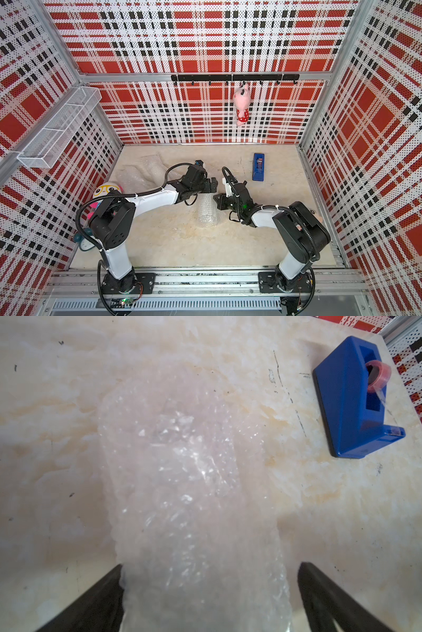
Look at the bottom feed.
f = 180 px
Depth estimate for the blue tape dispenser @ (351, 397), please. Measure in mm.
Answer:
I'd say 241 mm.
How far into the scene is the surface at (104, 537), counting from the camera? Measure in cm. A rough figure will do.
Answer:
15 cm.
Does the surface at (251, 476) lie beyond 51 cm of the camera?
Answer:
no
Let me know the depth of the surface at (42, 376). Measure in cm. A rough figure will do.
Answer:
Depth: 17 cm.
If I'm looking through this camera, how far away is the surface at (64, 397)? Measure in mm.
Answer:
The camera is 171 mm from the surface at (64, 397).
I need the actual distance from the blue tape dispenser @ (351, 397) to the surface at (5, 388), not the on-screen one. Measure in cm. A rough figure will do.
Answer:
Around 39 cm.
